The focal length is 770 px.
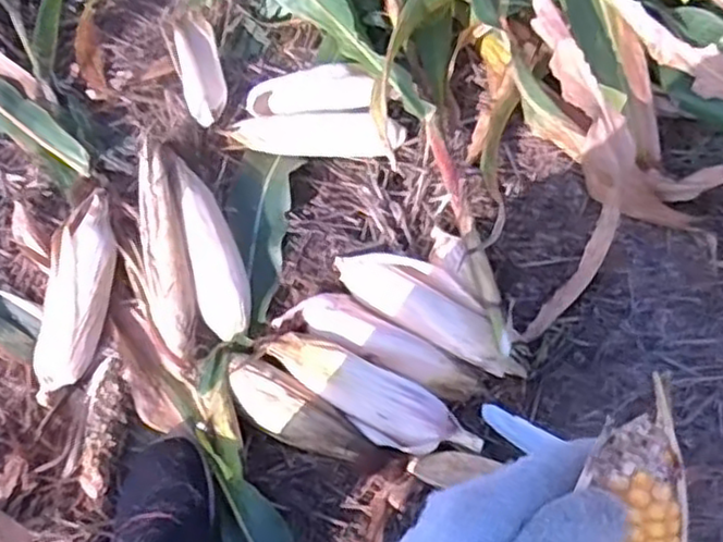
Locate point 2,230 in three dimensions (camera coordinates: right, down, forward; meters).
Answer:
(-0.463, -0.053, 0.996)

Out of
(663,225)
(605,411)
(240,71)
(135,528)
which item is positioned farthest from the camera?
(240,71)

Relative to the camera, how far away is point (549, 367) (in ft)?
2.876

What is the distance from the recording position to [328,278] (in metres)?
0.967

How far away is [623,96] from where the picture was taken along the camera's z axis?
3.349 ft

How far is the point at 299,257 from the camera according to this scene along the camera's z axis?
0.975 meters

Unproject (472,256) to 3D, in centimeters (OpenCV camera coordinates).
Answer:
(13.1, -1.7, 91.5)

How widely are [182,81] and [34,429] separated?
50.8cm

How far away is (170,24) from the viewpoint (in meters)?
1.141

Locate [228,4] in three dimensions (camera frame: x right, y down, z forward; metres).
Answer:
(-0.204, -0.406, 1.179)

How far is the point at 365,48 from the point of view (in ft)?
3.658

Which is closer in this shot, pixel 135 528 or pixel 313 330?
pixel 135 528

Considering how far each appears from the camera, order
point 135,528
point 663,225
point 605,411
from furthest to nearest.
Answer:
point 663,225 → point 605,411 → point 135,528

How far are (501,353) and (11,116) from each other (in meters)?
0.740

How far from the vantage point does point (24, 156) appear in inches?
42.01

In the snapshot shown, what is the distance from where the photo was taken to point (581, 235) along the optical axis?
99.3 cm

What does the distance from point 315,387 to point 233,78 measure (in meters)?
0.518

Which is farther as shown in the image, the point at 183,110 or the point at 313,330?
the point at 183,110

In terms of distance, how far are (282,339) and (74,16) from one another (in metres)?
0.671

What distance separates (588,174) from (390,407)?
410mm

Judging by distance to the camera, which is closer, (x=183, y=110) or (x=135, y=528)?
(x=135, y=528)

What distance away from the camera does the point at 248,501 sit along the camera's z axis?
80.5cm

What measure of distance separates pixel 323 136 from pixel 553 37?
33.1cm
